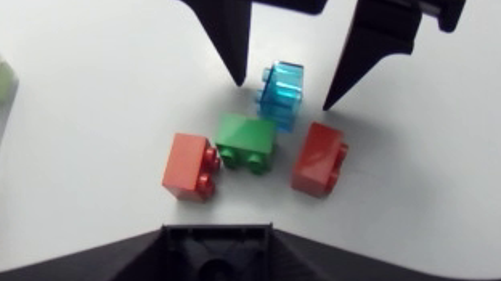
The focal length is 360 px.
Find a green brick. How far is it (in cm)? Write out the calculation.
Location: (243, 142)
Edges: (215, 139), (272, 148)
Apparent size = √((272 - 215)² + (148 - 139)²) = 58 px
Actual size ≈ 3.2 cm
Depth = focal length × actual size / apparent size = 360 × 3.2 / 58 = 19.9 cm
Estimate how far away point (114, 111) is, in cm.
25.7
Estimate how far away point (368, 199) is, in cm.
20.4
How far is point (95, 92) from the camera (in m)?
0.267
